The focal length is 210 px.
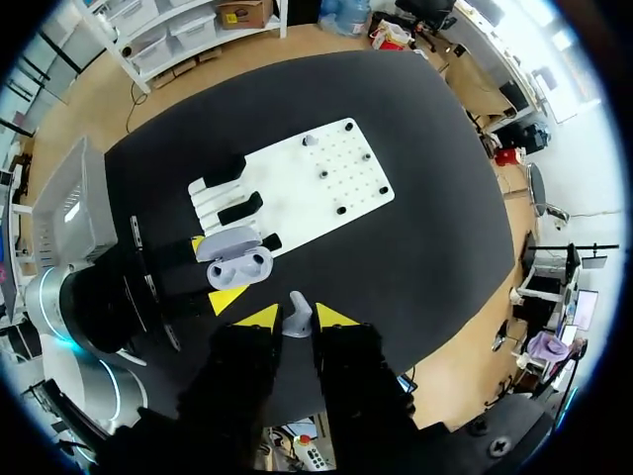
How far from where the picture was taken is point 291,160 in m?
0.305

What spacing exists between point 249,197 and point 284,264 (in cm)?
11.1

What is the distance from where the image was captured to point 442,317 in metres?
0.331

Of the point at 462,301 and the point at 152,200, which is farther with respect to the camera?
the point at 462,301

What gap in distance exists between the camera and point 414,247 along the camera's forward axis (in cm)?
32.7

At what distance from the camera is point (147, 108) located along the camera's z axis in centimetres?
100.5

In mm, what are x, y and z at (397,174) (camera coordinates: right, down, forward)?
(161, -98, 329)

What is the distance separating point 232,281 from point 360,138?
299 mm

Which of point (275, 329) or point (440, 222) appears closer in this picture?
point (275, 329)

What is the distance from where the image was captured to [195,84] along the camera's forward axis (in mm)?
1048

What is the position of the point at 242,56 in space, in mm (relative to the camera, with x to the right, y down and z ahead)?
(-448, -1270, 1081)

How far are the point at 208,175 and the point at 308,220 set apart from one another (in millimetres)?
159

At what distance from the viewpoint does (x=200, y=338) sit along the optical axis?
283mm

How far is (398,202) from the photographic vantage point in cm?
32.7

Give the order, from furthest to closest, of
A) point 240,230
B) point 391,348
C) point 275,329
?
1. point 391,348
2. point 240,230
3. point 275,329

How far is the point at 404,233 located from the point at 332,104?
259mm

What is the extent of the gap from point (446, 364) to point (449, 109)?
1647mm

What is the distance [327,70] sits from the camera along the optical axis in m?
0.327

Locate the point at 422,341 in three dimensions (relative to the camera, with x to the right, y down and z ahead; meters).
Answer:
(0.236, 0.221, 0.325)

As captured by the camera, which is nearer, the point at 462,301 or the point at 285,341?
the point at 285,341

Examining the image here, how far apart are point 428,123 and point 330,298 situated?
405 millimetres

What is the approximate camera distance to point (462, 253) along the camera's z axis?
34.0 centimetres

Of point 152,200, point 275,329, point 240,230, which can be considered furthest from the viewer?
point 152,200
